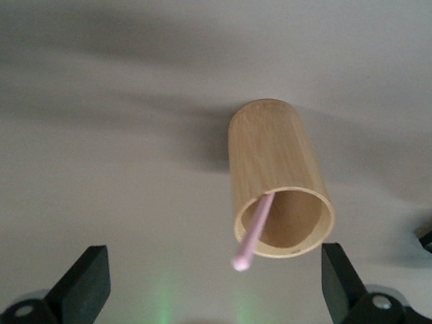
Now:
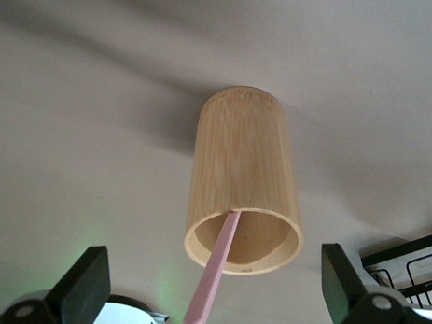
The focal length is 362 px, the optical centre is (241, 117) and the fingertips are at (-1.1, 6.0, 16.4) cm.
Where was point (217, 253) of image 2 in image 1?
[256, 223]
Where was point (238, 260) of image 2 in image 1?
[286, 244]
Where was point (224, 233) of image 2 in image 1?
[259, 210]
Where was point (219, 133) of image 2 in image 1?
[244, 140]
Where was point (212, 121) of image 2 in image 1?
[237, 134]
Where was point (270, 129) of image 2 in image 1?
[286, 127]
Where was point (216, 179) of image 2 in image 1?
[247, 174]
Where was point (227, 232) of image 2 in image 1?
[261, 209]
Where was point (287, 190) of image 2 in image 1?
[308, 169]
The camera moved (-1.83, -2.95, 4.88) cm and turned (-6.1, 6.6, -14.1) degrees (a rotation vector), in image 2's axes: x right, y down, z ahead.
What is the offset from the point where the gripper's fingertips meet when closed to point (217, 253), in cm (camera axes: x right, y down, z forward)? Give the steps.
Same point in image 1: (256, 223)
Lens distortion: small
Without the rotation = (256, 223) rotated by (6.1, -6.6, 14.1) degrees = (194, 178)
Parallax in y = 178 - 253 = -75 px
Pixels from centre = 178 - 117 = 61 px
Depth = (focal length × move down - pixels from centre × move ahead) / parallax = (362 × (-2.95) - 61 × 4.88) / (-75) = (-1067.9 - 297.68) / (-75) = -1365.58 / (-75) = 18.2 cm
Right of the camera = (x - centre x) × depth / focal length = (217 - 241) × 18.2 / 362 = -1.2 cm
Down from the camera = (y - centre y) × depth / focal length = (253 - 117) × 18.2 / 362 = 6.8 cm
Offset = (right, down, depth) - fingertips = (-1.2, 6.8, 18.2) - (-1.1, 6.0, 16.4) = (-0.1, 0.8, 1.8) cm
If I closed now, would that point be between the fingertips? no
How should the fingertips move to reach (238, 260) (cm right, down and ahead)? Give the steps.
Same point in image 1: (286, 244)
Lens distortion: small
Without the rotation = (286, 244) rotated by (6.1, -6.6, 14.1) degrees = (217, 204)
Parallax in y = 204 - 260 = -56 px
Pixels from centre = 204 - 117 = 87 px
Depth = (focal length × move down - pixels from centre × move ahead) / parallax = (362 × (-2.95) - 87 × 4.88) / (-56) = (-1067.9 - 424.56) / (-56) = -1492.46 / (-56) = 26.7 cm
Right of the camera = (x - centre x) × depth / focal length = (238 - 241) × 26.7 / 362 = -0.2 cm
Down from the camera = (y - centre y) × depth / focal length = (260 - 117) × 26.7 / 362 = 10.5 cm
Offset = (right, down, depth) - fingertips = (-0.2, 10.5, 26.7) - (-1.1, 6.0, 16.4) = (0.9, 4.5, 10.3) cm
If I closed now, would that point be between the fingertips? no
